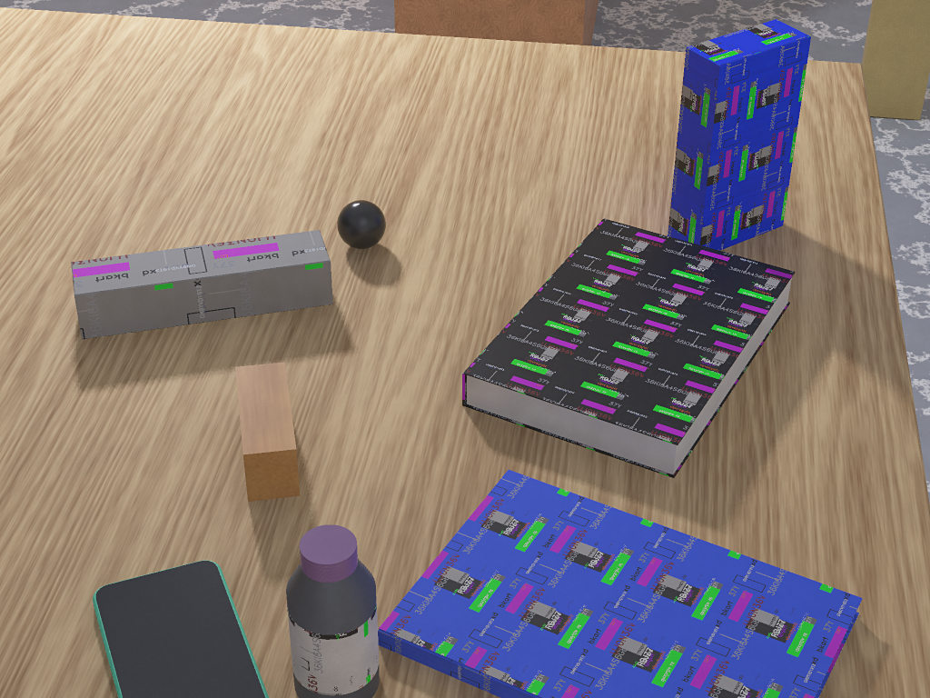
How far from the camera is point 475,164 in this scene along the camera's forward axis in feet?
4.397

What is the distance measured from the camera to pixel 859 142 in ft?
4.514

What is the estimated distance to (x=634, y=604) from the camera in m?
0.897

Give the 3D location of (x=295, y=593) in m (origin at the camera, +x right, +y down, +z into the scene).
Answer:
(-0.089, 0.128, 0.811)

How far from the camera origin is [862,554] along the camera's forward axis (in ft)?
3.118

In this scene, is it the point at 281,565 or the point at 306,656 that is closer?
the point at 306,656

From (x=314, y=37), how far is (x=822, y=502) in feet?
2.585

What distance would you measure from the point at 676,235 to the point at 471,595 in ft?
1.436

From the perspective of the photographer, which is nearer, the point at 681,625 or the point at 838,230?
the point at 681,625

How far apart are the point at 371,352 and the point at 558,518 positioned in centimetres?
22.9

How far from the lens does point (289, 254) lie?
1.148m

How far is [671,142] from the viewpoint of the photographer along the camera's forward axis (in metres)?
1.374

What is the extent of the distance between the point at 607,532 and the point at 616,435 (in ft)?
0.291

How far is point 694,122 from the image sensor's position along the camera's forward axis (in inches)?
45.91

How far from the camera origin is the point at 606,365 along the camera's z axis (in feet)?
3.469

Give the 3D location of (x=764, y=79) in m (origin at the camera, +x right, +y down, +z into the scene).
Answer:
(0.224, -0.202, 1.155)

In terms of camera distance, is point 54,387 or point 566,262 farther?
point 566,262
